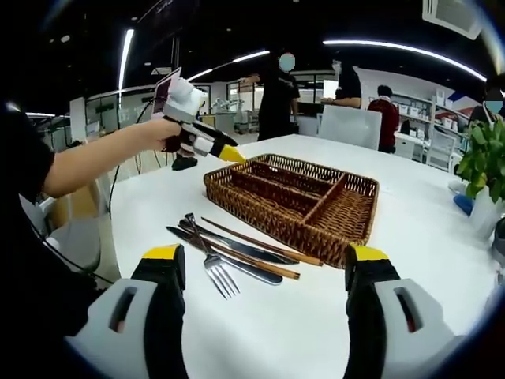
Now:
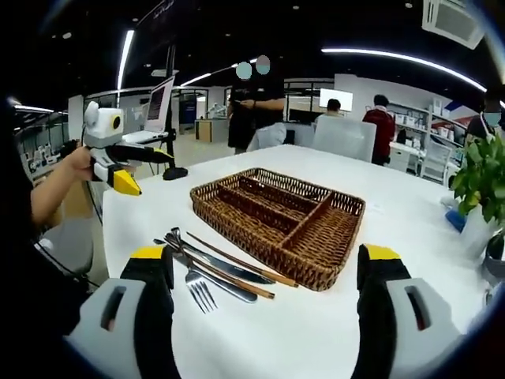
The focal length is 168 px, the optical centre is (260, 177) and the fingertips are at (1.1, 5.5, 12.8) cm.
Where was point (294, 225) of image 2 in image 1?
[313, 204]
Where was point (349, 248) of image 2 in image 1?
[370, 225]
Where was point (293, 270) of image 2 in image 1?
[316, 248]
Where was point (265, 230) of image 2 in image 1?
[283, 211]
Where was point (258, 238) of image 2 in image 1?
[279, 215]
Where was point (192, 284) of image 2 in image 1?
[212, 269]
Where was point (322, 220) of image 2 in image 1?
[338, 201]
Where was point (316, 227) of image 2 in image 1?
[332, 208]
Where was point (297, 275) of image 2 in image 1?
[321, 252]
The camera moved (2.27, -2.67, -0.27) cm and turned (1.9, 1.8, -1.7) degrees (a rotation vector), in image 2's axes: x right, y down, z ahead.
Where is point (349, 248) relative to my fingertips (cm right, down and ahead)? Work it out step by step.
Same point in image 1: (370, 225)
Lens distortion: too large to triangulate
Estimated depth ≈ 21.0 cm
Right of the camera ≈ 13.4 cm
Down from the camera ≈ 10.6 cm
Offset = (right, down, depth) - fingertips = (13.4, 10.6, 21.0) - (1.1, 5.5, 12.8) = (12.3, 5.1, 8.2) cm
Would closing now pinch that exact spot? no
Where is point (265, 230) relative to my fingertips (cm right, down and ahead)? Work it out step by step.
Same point in image 1: (283, 211)
Lens distortion: small
With the camera's turn undone = (283, 211) rotated by (-1.9, -1.8, 1.7) degrees = (277, 217)
Shift in y = 217 - 230 = -13 px
Pixels from centre = 217 - 177 = 40 px
Depth = (focal length * move down - pixels from centre * move ahead) / shift = (168 * (-2.67) - 40 * (-0.27)) / (-13) = (-448.56 - (-10.8)) / (-13) = -437.76 / (-13) = 33.7 cm
Right of the camera ≈ 1.0 cm
Down from the camera ≈ 10.9 cm
Offset = (right, down, depth) - fingertips = (1.0, 10.9, 33.7) - (1.1, 5.5, 12.8) = (-0.1, 5.4, 20.9) cm
Would closing now pinch that exact spot? no
